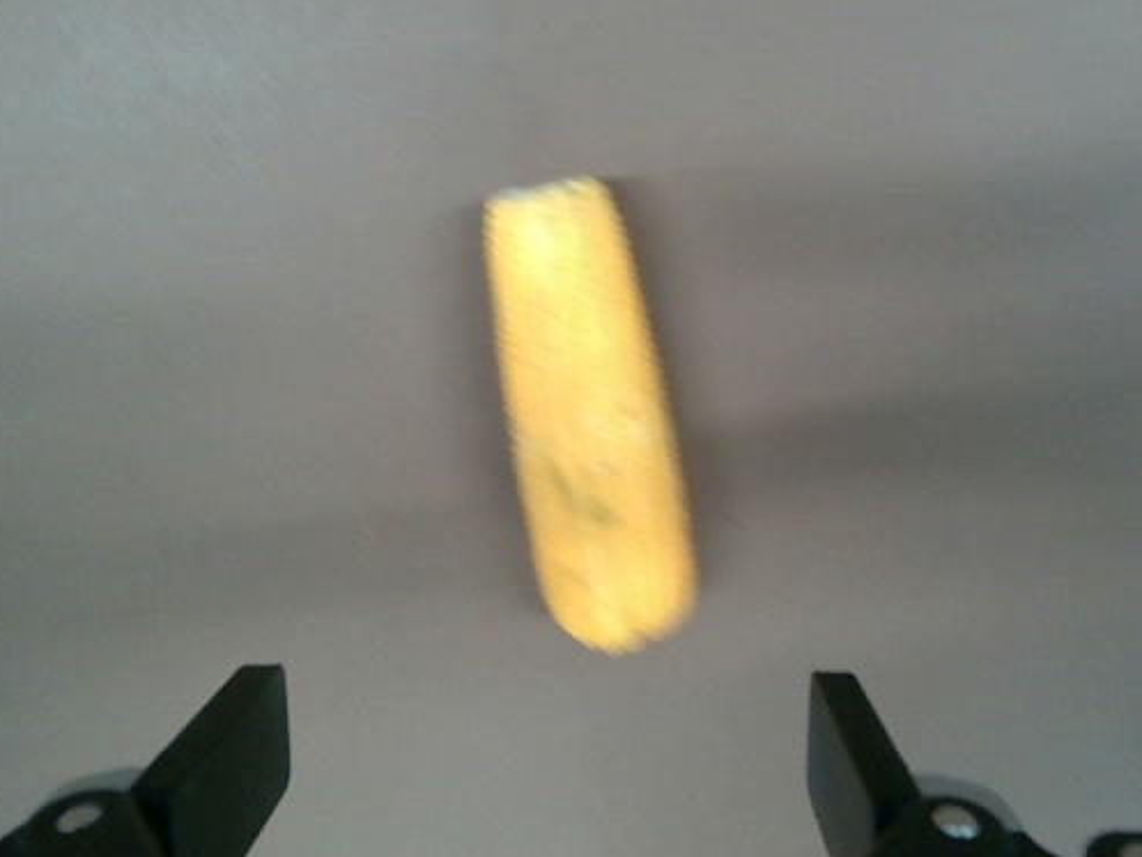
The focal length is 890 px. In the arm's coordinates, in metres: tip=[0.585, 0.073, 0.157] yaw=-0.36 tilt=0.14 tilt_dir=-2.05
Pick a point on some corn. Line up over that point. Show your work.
Corn: at (600, 490)
Where the gripper would land: (581, 474)
Offset right in the image ≈ 0.006 m
Offset up in the image ≈ -0.005 m
Image right, in the arm's axes = (cos(yaw), sin(yaw)) = (cos(-0.36), sin(-0.36)) = (0.936, -0.352)
Image up, in the arm's axes = (-sin(yaw), cos(yaw)) = (0.352, 0.936)
Move = offset right * image right + offset up * image up = 0.006 * (0.936, -0.352) + (-0.005) * (0.352, 0.936) = (0.004, -0.007) m
Goal = tip + move = (0.585, 0.073) + (0.004, -0.007) = (0.589, 0.066) m
Length of the move = sqrt(0.004^2 + (-0.007)^2) = 0.008 m
Lined up to begin with (within 0.02 m)? 0.008 < 0.02, so yes
